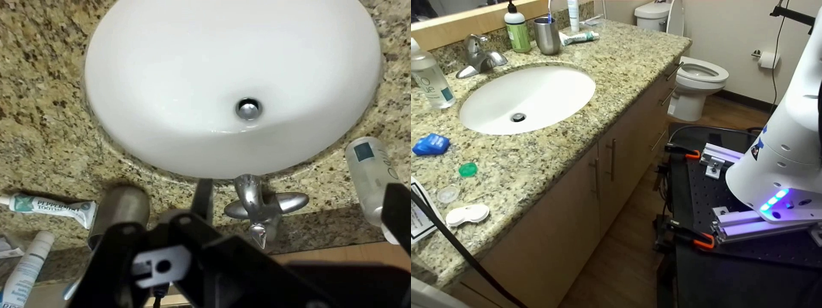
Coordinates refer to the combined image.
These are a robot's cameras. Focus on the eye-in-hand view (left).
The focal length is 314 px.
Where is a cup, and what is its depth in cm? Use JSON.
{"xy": [125, 203], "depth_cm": 52.9}
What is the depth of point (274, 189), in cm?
57.7
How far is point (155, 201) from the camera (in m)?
0.605
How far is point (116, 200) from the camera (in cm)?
52.8
